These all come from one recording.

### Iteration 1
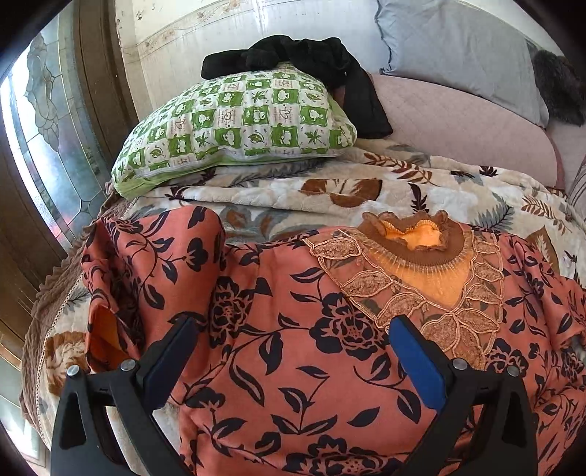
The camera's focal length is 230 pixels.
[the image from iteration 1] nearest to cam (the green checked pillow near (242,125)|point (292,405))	point (292,405)

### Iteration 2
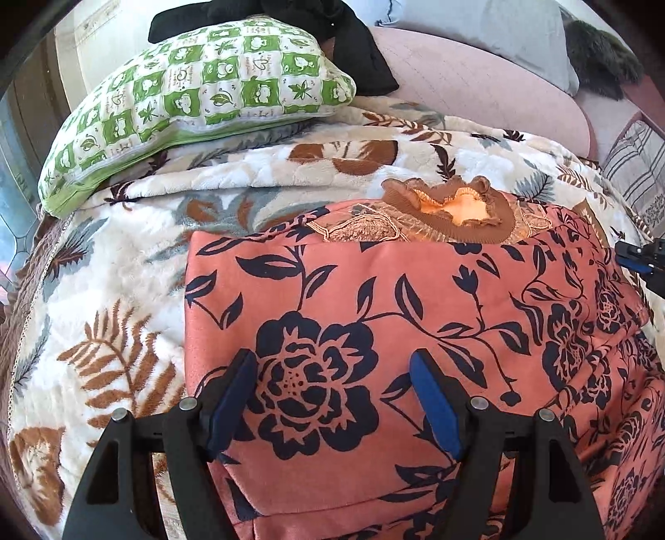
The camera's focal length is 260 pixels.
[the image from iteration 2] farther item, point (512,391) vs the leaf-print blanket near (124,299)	the leaf-print blanket near (124,299)
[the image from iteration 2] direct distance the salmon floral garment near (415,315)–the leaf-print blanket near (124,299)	221 millimetres
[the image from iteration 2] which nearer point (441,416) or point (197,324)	point (441,416)
